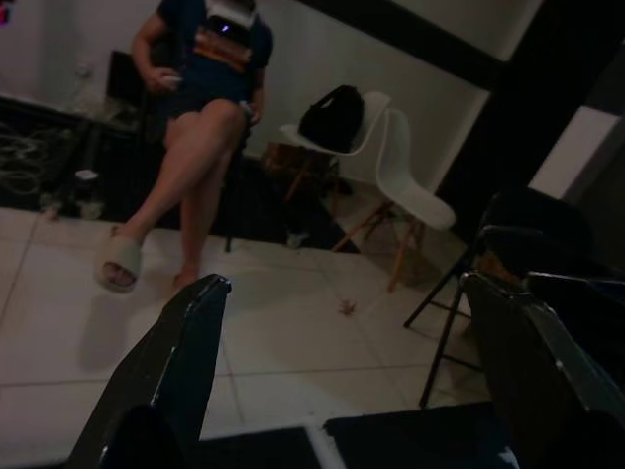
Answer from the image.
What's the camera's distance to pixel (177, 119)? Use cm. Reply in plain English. The camera is separated from pixel (177, 119) by 121.0 cm.
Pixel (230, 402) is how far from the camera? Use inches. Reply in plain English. The distance from the camera to pixel (230, 402) is 38.5 in.
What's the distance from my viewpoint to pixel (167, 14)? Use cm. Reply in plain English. Relative to the camera, pixel (167, 14) sits at a depth of 132.4 cm.
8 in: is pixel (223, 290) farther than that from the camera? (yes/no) No.
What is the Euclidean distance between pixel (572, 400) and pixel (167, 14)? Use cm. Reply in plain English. The Euclidean distance from pixel (572, 400) to pixel (167, 14) measures 155.3 cm.
